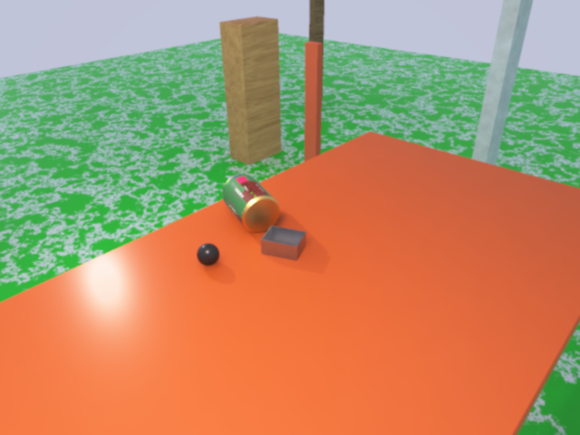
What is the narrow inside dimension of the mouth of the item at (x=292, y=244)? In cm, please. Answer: 4.4
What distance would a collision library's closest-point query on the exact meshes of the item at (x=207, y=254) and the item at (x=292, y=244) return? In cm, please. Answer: 7.0
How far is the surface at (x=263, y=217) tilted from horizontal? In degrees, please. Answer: 90
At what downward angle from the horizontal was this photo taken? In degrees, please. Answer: 30
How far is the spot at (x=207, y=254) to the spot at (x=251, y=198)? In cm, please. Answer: 13.3
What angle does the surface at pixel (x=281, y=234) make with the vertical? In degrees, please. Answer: 0
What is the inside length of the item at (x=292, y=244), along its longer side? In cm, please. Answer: 6.1
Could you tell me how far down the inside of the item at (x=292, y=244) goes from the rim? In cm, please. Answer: 2.7
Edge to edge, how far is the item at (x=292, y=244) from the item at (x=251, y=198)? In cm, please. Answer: 2.6
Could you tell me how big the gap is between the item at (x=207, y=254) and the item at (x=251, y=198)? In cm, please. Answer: 7.5
